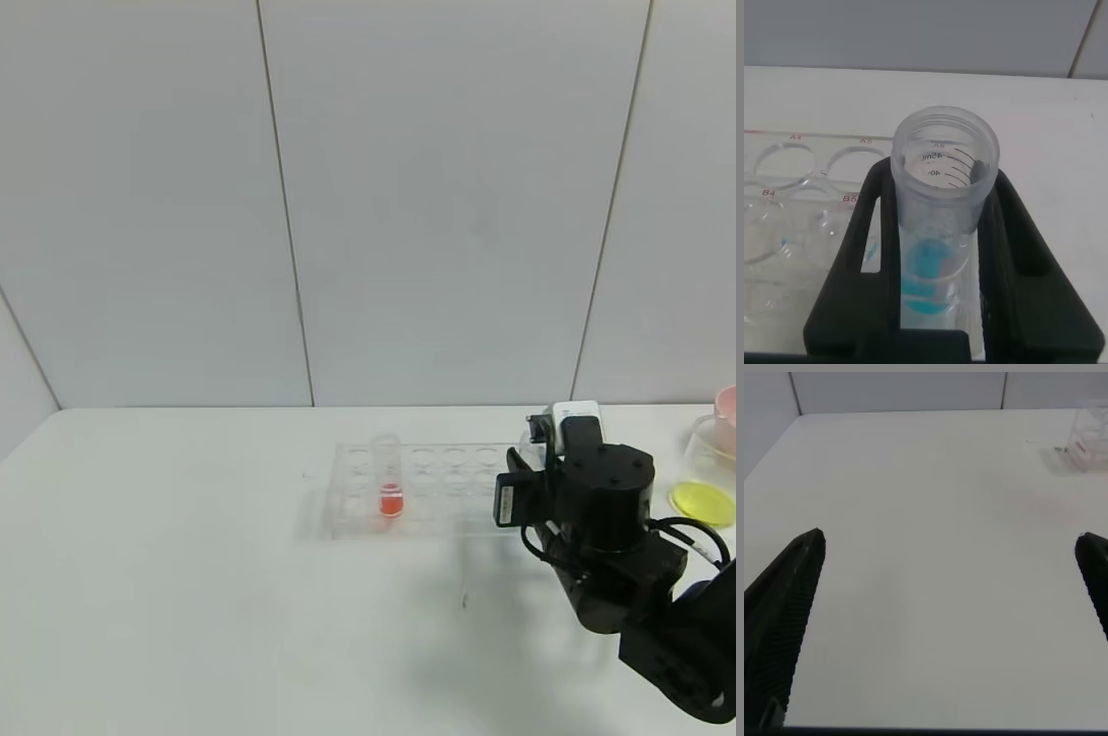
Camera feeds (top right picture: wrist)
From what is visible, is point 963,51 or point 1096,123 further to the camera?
point 963,51

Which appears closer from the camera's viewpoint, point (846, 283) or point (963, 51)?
point (846, 283)

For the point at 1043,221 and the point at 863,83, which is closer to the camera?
the point at 1043,221

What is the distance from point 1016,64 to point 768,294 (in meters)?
0.293

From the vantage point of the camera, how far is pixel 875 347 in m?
0.064

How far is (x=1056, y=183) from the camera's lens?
0.246 meters

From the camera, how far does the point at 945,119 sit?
0.388 feet

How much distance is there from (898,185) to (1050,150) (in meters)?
0.196

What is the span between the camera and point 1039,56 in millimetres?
320

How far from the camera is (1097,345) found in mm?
67

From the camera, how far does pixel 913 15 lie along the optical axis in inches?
11.70

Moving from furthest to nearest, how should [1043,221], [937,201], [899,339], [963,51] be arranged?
1. [963,51]
2. [1043,221]
3. [937,201]
4. [899,339]

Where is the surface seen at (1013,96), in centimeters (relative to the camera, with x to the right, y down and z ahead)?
(8.2, -8.1, 31.5)

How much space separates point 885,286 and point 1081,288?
15.8 cm

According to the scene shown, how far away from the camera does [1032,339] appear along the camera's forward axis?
0.067 m

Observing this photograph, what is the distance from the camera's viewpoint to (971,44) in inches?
12.40

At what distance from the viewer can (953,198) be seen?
10.0cm

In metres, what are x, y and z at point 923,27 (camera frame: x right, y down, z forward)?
(-0.003, -0.143, 0.306)

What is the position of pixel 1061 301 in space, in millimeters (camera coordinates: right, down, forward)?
(30, 27, 75)

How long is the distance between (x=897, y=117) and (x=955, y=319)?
178mm

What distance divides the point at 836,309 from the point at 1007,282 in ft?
0.133

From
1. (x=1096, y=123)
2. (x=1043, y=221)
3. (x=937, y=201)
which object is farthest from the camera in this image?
(x=1096, y=123)
